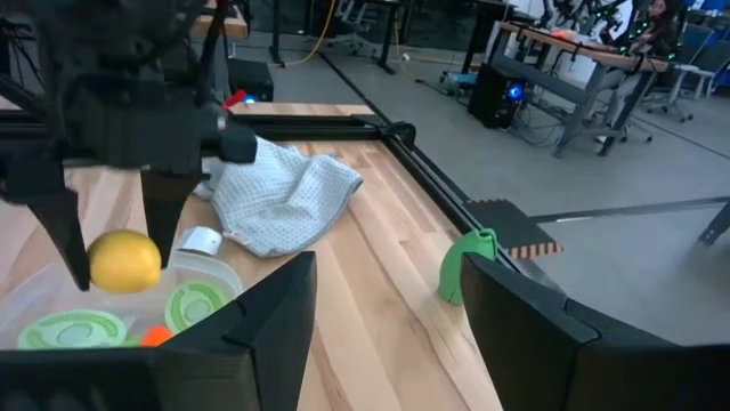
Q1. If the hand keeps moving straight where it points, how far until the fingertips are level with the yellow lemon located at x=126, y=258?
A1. Around 4.4 in.

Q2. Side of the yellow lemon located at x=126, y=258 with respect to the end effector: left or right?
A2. Left.

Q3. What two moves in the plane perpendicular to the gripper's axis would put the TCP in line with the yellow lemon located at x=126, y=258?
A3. Left: 6.4 in, down: 2.4 in.

